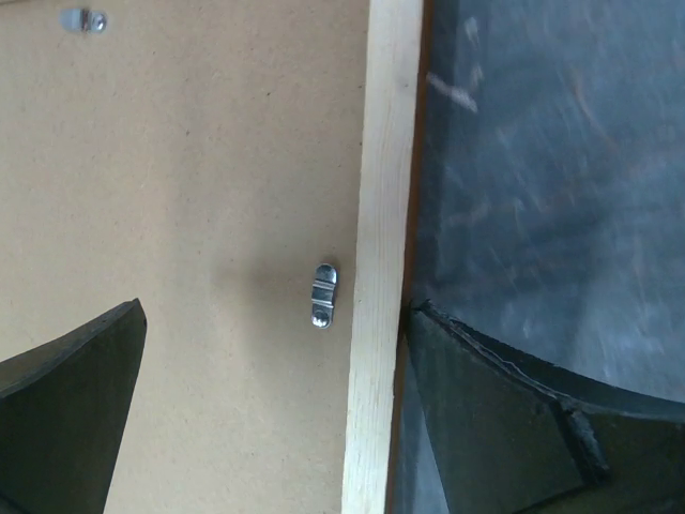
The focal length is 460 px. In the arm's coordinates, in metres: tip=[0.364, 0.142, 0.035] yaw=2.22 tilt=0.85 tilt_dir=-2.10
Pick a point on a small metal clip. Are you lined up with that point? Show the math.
Small metal clip: pixel (325, 273)
Where the gripper would land, going straight down: (298, 297)
Offset right in the picture ≈ 0.011 m
Offset up in the picture ≈ 0.009 m
Picture right, in the arm's axes = (cos(yaw), sin(yaw)) = (cos(2.22), sin(2.22)) = (-0.605, 0.797)
Picture up, in the arm's axes = (-sin(yaw), cos(yaw)) = (-0.797, -0.605)
Move = offset right × picture right + offset up × picture up = 0.011 × (-0.605, 0.797) + 0.009 × (-0.797, -0.605) = (-0.014, 0.003) m
New position = tip + move = (0.364, 0.142) + (-0.014, 0.003) = (0.350, 0.145) m
Distance to move = √((-0.014)² + 0.003²) = 0.014 m
Lined up (within 0.02 m)? 0.014 < 0.02, so yes
